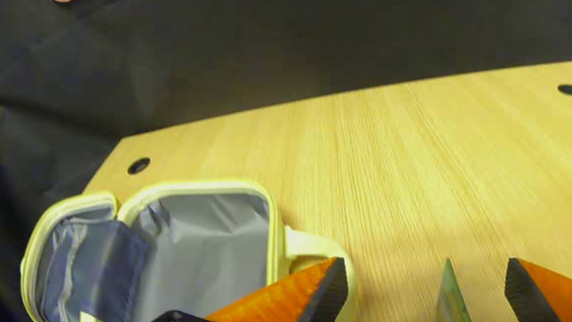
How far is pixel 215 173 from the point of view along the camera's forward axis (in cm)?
51.4

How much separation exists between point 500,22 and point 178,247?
68.1cm

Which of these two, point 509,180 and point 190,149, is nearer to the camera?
point 509,180

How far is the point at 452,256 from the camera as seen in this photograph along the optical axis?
0.865 ft

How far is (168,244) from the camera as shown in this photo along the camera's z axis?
390 mm

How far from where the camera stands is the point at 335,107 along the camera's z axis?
1.914 ft

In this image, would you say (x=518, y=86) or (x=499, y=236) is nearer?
(x=499, y=236)

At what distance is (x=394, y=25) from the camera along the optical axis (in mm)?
489

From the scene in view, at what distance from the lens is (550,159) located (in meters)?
0.307

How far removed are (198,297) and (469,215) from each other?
316mm

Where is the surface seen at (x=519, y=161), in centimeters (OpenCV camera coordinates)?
(29.6, 0.7, 32.7)

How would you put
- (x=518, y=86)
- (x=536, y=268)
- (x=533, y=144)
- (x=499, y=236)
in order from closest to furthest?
1. (x=536, y=268)
2. (x=499, y=236)
3. (x=533, y=144)
4. (x=518, y=86)

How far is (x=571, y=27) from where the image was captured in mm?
405

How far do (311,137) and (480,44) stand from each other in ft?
1.256

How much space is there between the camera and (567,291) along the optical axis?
76mm

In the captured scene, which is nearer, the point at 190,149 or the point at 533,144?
the point at 533,144

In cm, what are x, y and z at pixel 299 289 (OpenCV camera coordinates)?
(0.1, 6.1, 12.6)

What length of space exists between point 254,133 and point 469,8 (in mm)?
471

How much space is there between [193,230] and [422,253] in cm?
27.9

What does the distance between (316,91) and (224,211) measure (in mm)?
346

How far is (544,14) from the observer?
40.6cm

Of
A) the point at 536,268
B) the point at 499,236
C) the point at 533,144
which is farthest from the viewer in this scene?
the point at 533,144

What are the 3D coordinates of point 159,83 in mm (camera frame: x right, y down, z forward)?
(-290, -168, 638)
